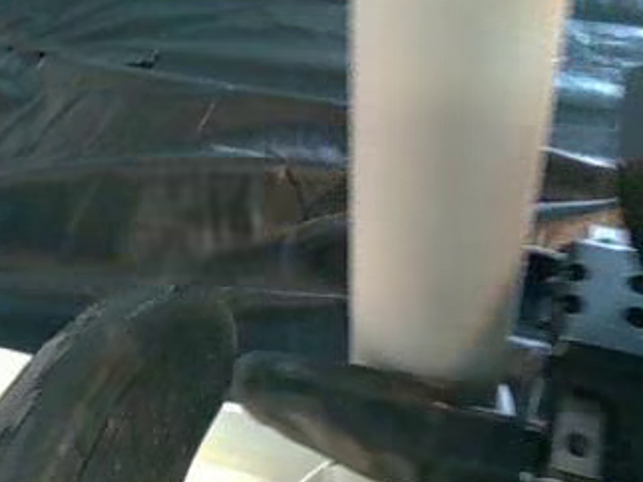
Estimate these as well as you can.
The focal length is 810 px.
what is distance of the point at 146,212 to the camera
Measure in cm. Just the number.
43.8
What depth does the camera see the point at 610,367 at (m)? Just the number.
0.170
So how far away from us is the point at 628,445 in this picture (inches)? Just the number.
6.7
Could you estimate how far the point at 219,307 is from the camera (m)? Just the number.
0.098
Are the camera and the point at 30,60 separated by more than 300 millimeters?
Yes
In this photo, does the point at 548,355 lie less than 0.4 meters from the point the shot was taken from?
Yes
